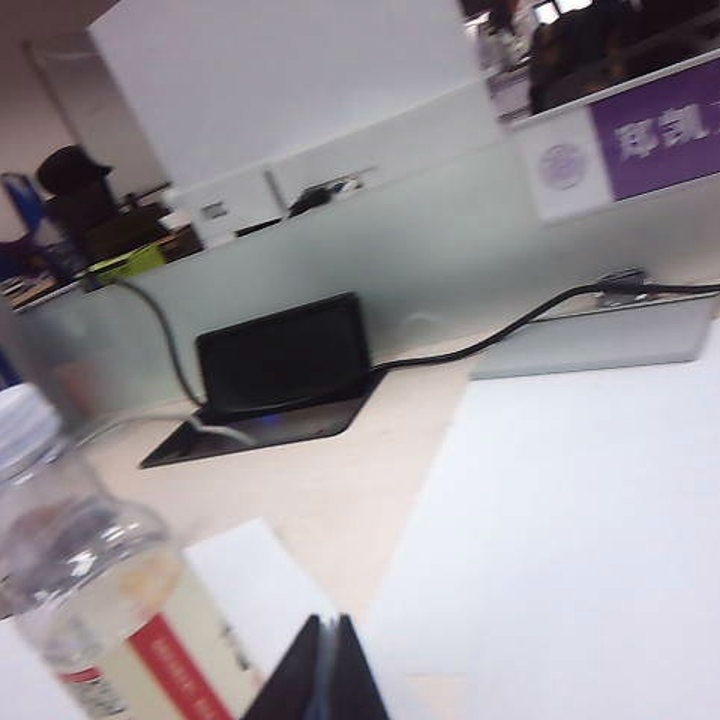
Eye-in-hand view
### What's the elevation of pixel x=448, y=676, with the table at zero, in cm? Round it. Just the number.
0

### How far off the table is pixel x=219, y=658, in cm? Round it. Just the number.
7

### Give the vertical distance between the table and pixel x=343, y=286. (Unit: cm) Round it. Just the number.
8

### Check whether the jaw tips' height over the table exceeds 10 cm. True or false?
True.

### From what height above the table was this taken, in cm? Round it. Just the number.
25

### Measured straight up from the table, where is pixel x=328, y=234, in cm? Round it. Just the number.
13

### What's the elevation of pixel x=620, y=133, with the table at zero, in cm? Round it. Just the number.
13

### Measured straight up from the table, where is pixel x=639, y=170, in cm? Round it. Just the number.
10

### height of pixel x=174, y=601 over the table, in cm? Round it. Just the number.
11

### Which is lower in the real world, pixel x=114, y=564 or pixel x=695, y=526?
pixel x=695, y=526

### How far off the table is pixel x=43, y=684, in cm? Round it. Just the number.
4

